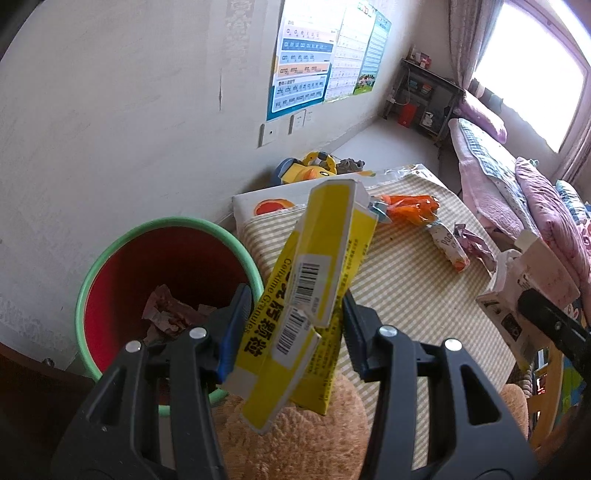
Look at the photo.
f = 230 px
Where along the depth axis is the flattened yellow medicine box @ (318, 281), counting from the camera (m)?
Along the camera's viewing axis, the flattened yellow medicine box @ (318, 281) is 0.088 metres out.
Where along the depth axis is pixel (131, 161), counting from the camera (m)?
Along the camera's viewing axis, pixel (131, 161) is 0.363 metres out.
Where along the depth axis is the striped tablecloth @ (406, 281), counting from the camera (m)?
Along the camera's viewing axis, the striped tablecloth @ (406, 281) is 0.310 metres out.
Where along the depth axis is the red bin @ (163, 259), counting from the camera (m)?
Along the camera's viewing axis, the red bin @ (163, 259) is 0.306 metres out.
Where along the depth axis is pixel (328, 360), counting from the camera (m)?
Along the camera's viewing axis, pixel (328, 360) is 0.083 metres out.
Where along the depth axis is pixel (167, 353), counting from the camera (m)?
Along the camera's viewing axis, pixel (167, 353) is 0.065 metres out.
